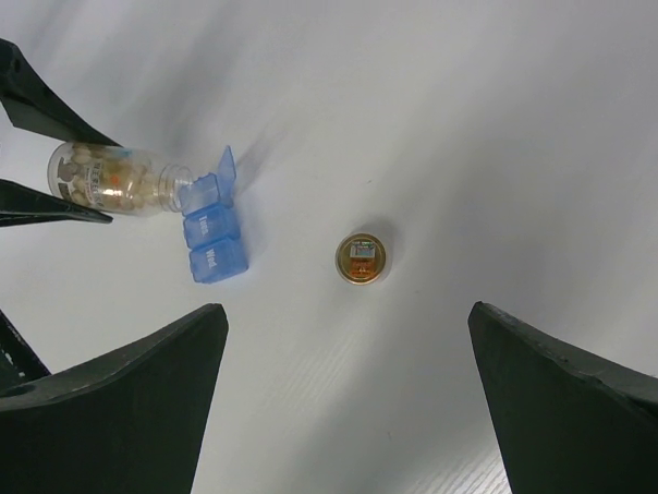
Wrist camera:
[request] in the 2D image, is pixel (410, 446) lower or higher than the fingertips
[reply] lower
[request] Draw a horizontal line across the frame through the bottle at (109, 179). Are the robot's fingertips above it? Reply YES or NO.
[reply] NO
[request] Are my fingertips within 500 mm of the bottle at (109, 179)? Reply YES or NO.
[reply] YES
